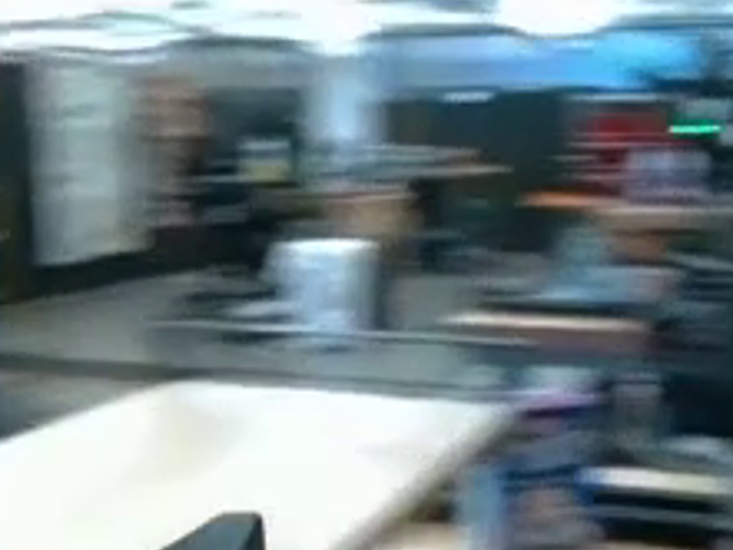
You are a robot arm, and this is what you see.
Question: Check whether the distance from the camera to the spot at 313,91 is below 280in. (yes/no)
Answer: yes

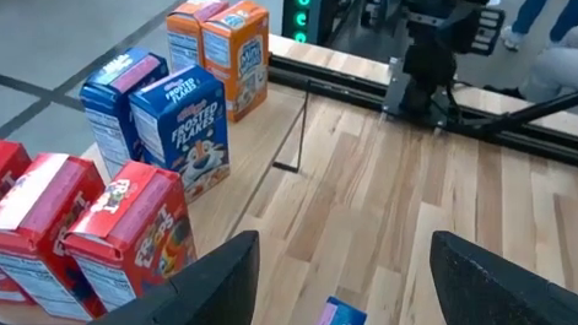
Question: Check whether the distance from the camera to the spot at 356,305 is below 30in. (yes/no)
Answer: yes

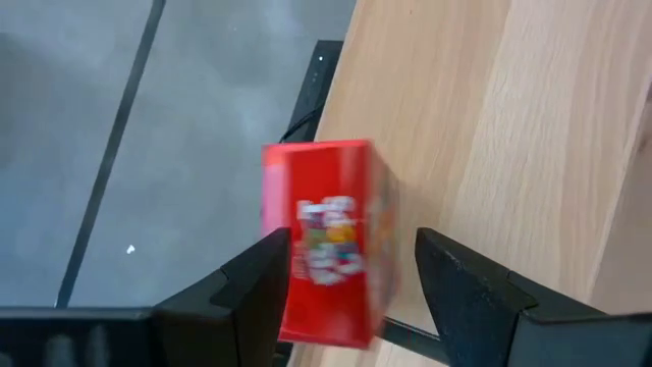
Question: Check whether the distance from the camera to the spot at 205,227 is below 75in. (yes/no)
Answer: yes

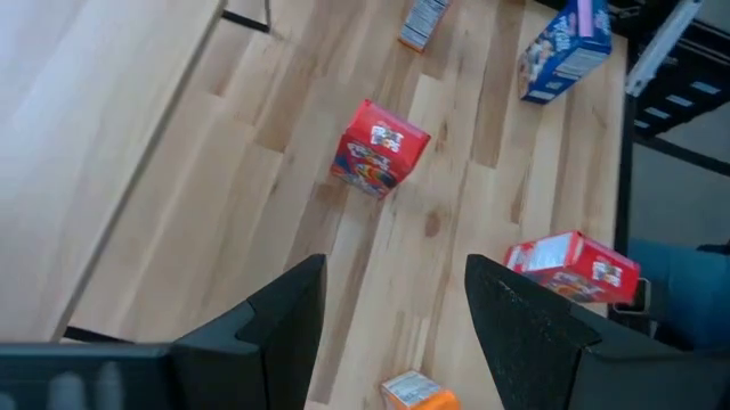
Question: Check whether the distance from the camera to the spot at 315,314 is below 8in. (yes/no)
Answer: yes

